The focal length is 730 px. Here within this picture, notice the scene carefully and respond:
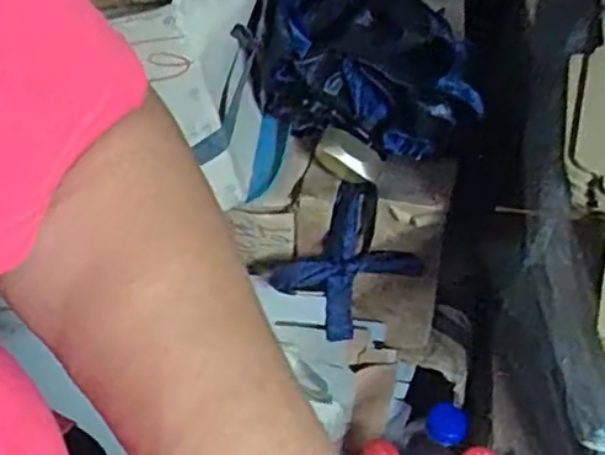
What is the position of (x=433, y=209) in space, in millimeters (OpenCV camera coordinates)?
(90, -13, 525)

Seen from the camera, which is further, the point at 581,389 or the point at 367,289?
the point at 367,289

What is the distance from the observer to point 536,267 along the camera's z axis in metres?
0.426

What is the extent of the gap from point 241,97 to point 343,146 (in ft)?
0.325

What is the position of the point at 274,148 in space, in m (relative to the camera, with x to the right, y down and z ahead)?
(-0.023, -0.064, 0.586)

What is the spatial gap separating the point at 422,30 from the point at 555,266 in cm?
18.8

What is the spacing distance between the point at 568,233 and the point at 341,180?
182mm

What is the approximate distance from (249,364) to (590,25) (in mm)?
446

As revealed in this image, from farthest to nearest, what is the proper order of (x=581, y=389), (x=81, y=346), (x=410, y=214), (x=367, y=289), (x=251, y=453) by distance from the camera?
(x=367, y=289)
(x=410, y=214)
(x=581, y=389)
(x=81, y=346)
(x=251, y=453)

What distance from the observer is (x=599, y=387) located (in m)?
0.368

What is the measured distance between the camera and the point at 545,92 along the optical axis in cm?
51.7

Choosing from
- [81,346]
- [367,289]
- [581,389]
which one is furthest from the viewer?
[367,289]

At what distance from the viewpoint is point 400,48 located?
517 millimetres

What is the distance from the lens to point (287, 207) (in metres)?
0.544

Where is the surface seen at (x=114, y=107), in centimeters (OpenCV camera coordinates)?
(-6.8, -4.3, 25.9)

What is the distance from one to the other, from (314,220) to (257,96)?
0.387 feet

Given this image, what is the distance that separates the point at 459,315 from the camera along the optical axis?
643mm

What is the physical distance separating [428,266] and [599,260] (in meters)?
0.172

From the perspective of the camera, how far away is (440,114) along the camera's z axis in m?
0.545

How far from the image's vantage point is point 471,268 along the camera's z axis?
635mm

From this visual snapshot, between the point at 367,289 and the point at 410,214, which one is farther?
the point at 367,289

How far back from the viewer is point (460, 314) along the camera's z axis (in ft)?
2.110
